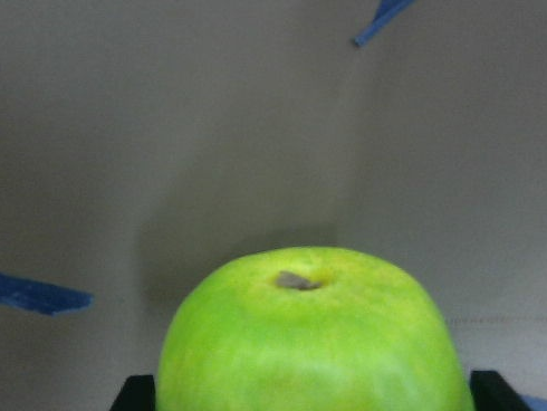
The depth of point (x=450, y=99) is 6.2 inches.
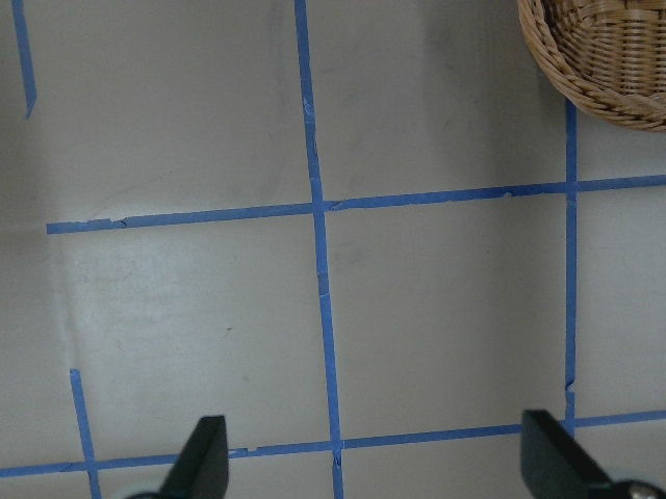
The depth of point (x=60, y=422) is 18.5 inches.
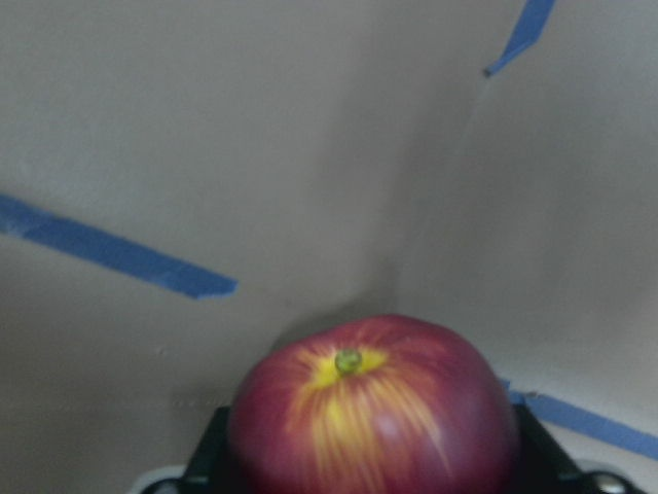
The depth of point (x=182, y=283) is 5.8 inches.
